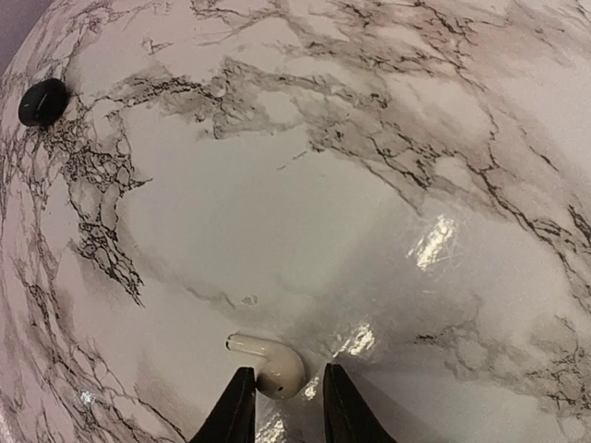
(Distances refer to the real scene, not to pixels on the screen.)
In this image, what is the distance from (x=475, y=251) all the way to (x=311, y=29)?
118 mm

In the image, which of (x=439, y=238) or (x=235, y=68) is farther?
(x=235, y=68)

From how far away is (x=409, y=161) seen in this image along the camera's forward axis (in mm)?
103

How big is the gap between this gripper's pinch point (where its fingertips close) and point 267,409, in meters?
0.02

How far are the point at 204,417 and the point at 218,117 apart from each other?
12.8 cm

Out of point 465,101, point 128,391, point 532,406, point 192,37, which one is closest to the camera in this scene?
point 532,406

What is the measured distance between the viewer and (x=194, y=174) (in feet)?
0.44

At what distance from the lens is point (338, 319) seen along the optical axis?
0.10 m

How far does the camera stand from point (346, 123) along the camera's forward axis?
0.11 m

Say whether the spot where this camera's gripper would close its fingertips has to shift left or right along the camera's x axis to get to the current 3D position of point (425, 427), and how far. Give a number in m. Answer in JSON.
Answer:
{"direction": "right", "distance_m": 0.044}

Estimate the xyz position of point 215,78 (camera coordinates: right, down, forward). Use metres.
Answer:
(-0.035, -0.069, 0.143)

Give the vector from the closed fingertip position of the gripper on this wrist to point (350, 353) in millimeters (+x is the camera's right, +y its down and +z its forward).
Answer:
(19, -8, 2)

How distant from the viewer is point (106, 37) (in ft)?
0.67

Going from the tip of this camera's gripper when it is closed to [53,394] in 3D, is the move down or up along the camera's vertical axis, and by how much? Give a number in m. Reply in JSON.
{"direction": "down", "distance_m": 0.059}

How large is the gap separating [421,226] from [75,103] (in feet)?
0.80

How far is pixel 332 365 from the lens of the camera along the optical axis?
0.295ft

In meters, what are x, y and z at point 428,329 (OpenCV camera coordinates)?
(0.045, 0.034, 0.090)

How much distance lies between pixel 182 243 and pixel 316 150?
66 mm

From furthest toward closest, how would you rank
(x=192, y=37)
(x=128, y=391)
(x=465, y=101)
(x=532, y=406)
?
1. (x=192, y=37)
2. (x=128, y=391)
3. (x=465, y=101)
4. (x=532, y=406)

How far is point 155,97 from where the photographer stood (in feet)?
0.51

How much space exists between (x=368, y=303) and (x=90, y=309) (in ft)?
0.45

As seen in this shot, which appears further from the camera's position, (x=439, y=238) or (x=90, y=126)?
(x=90, y=126)

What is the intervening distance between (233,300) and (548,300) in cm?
11.1

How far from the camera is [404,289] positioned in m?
0.10

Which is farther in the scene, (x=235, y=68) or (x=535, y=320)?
(x=235, y=68)

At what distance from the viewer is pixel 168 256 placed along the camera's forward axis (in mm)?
129

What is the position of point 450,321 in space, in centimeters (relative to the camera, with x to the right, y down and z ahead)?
(5.1, 3.2, 8.8)
